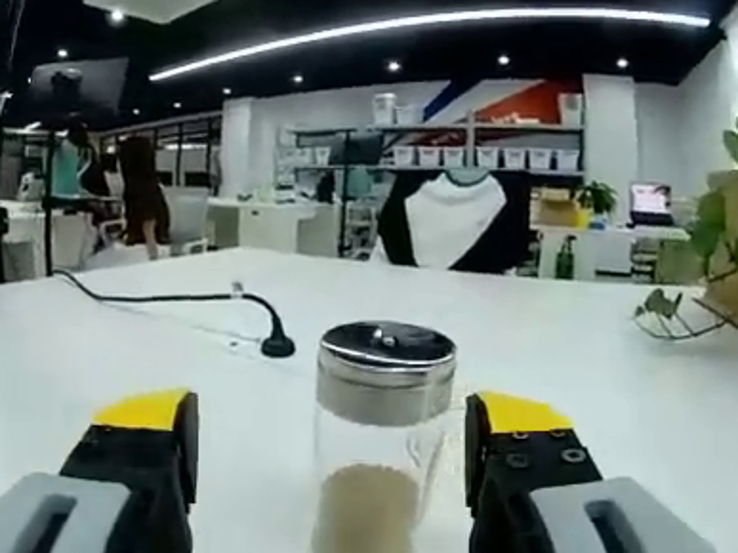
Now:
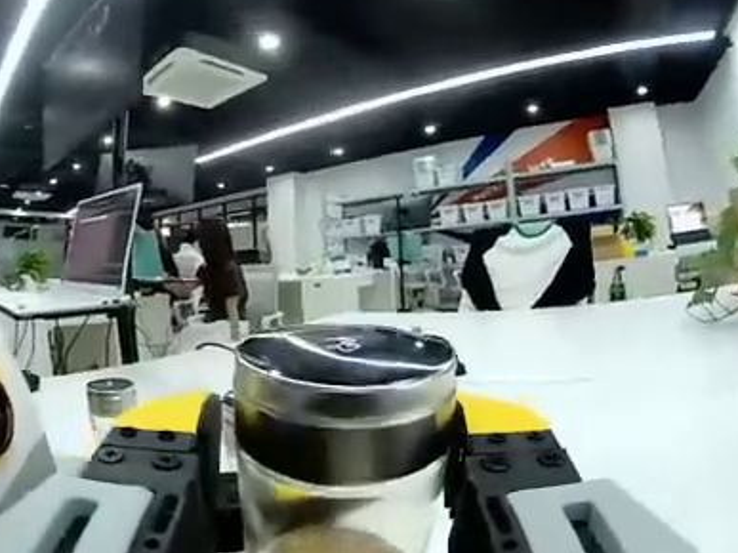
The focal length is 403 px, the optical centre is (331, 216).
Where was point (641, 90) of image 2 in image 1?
[621, 62]
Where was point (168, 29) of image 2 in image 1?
out of view
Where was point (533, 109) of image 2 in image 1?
[503, 61]
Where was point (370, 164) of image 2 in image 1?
[328, 96]
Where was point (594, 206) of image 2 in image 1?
[554, 169]
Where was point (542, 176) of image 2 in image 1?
[505, 130]
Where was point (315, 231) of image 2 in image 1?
[268, 158]
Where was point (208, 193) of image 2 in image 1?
[164, 112]
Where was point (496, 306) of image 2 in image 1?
[412, 260]
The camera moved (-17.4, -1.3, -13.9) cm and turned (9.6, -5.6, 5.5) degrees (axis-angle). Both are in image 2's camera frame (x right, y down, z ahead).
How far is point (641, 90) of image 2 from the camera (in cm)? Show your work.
Match in image 1: (621, 62)
Lens distortion: too large to triangulate
Estimated depth ≈ 372.9 cm
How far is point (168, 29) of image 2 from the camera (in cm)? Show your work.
Match in image 1: out of view, so can't triangulate
Estimated depth ≈ 277.8 cm
